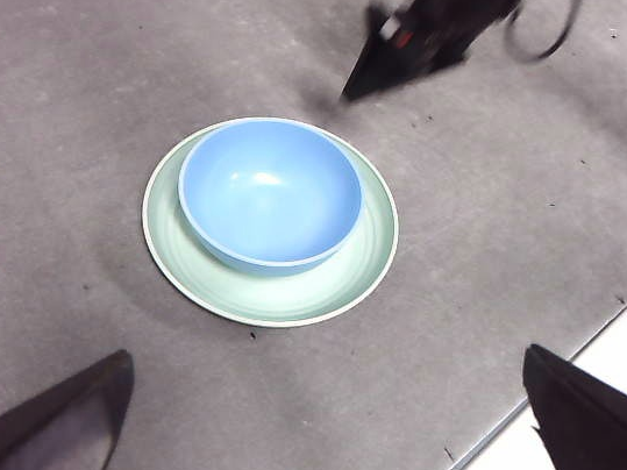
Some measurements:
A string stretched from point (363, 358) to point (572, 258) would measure 22 cm.
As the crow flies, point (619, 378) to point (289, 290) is 27 cm.
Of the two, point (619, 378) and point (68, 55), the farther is point (68, 55).
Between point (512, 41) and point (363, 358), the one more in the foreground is point (363, 358).
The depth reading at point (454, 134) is 53 cm.
